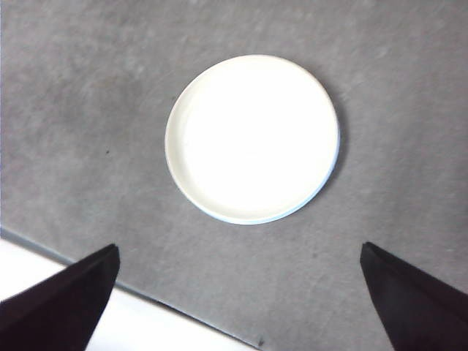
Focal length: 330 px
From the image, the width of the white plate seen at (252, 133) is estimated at 20.3 cm.
